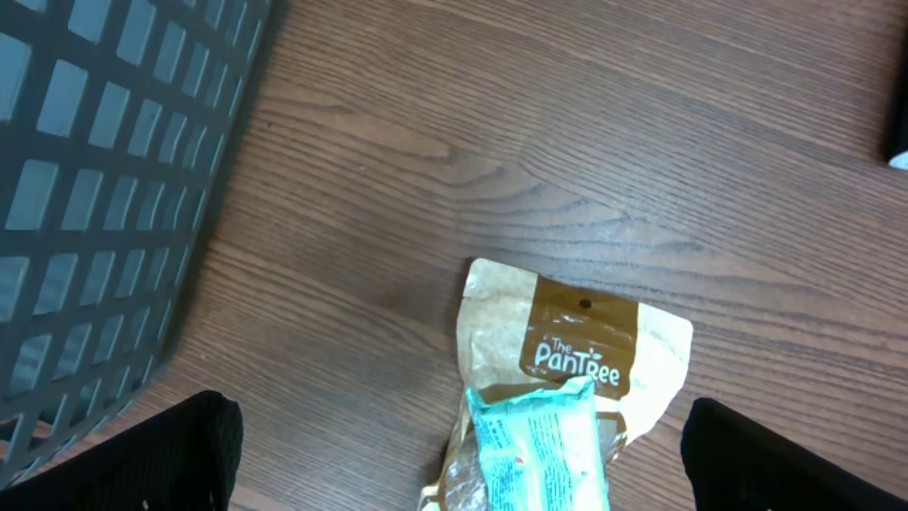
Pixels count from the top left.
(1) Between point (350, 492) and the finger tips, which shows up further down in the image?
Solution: Point (350, 492)
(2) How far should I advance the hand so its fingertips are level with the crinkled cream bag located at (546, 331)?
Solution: About 16.3 centimeters
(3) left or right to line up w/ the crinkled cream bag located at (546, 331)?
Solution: Right
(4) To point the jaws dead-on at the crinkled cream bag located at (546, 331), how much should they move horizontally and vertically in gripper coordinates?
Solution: Right: 5.6 centimeters and down: 9.4 centimeters
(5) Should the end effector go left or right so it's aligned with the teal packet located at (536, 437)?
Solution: Right
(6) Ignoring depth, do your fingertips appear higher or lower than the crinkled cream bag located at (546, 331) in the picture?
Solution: Lower
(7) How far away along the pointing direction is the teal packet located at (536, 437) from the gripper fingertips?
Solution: About 12.2 centimeters
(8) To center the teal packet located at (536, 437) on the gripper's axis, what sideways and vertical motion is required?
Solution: Right: 4.7 centimeters and down: 13.9 centimeters
